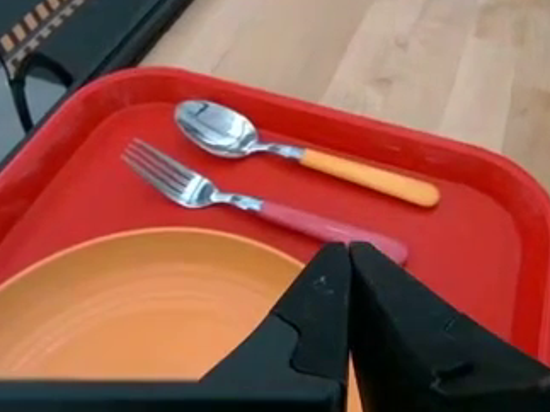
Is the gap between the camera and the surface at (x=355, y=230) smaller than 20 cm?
Nope.
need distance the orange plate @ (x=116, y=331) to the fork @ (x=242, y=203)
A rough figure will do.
Approx. 11 cm.
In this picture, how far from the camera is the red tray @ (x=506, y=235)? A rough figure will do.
Approx. 35 cm.
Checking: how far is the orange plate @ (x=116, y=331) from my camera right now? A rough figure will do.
Approx. 31 cm.
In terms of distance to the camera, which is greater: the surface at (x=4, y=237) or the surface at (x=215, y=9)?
The surface at (x=215, y=9).
